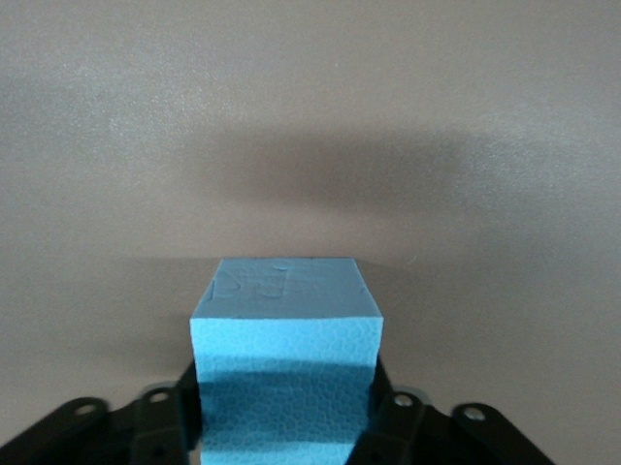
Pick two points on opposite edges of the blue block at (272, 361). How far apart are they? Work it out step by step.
Real size ≈ 5.7 cm
Edges: (196, 361), (375, 361)
Size in the image = 375 - 196 = 179 px
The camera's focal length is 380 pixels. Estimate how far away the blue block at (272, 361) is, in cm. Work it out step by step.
Distance = focal length × real size / size in the image = 380 × 5.7 / 179 = 12.1 cm
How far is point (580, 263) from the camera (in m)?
0.170
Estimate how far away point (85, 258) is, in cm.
15.3
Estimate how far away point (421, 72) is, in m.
0.146
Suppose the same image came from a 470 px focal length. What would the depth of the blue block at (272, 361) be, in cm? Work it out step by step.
Distance = focal length × real size / size in the image = 470 × 5.7 / 179 = 15.0 cm
